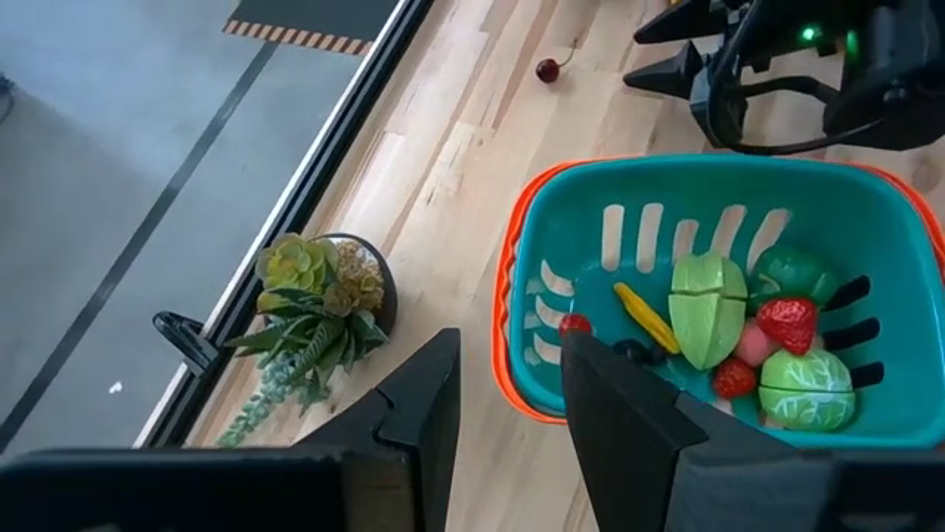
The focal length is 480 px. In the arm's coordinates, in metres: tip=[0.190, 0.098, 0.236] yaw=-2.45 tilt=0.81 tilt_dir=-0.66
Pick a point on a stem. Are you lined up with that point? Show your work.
Stem: at (567, 59)
Where the gripper would land, going straight down: (572, 446)
Offset right in the picture ≈ 0.026 m
Offset up in the picture ≈ 0.354 m
Picture right, in the arm's axes = (cos(yaw), sin(yaw)) = (cos(-2.45), sin(-2.45)) = (-0.770, -0.638)
Picture up, in the arm's axes = (-sin(yaw), cos(yaw)) = (0.638, -0.770)
Move = offset right × picture right + offset up × picture up = 0.026 × (-0.770, -0.638) + 0.354 × (0.638, -0.770) = (0.206, -0.289) m
Target = tip + move = (0.190, 0.098) + (0.206, -0.289) = (0.396, -0.191) m
Length of the move = √(0.206² + (-0.289)²) = 0.355 m
Lined up (within 0.02 m)? 0.355 ≥ 0.02, so no
